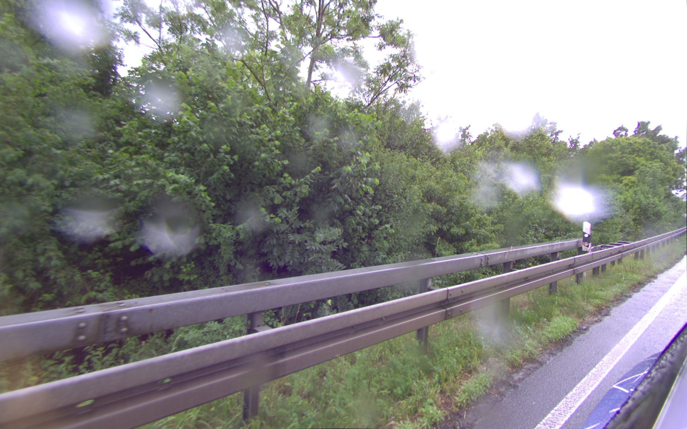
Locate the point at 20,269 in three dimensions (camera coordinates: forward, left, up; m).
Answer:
(3.29, 2.94, -0.52)

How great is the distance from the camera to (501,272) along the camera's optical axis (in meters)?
8.07

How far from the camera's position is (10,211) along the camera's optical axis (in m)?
3.10

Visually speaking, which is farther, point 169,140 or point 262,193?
point 262,193

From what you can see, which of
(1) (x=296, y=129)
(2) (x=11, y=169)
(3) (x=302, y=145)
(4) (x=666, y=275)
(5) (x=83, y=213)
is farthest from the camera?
(4) (x=666, y=275)

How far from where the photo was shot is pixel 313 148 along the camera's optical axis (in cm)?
529

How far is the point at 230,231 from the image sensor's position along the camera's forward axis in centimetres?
428

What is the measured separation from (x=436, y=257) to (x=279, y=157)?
347 centimetres

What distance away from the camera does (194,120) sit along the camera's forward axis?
4137 millimetres

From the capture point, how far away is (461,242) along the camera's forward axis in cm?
675

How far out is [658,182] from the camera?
2658 cm

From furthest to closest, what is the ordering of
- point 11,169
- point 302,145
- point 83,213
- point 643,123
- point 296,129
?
point 643,123 → point 296,129 → point 302,145 → point 83,213 → point 11,169

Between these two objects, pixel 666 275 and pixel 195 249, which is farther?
pixel 666 275

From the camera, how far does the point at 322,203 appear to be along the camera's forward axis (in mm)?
5159

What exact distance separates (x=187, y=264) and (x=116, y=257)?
884 mm

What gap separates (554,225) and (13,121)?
12084mm

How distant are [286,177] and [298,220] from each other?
652 millimetres

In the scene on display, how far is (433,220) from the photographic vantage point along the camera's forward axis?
21.7ft

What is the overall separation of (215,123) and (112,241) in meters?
1.97

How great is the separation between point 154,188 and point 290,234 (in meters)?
1.91

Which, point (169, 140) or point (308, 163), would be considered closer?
point (169, 140)

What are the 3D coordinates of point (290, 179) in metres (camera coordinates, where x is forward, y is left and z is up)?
(4.58, 0.62, 0.39)

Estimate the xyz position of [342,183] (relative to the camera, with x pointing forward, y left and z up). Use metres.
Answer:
(4.99, -0.06, 0.36)
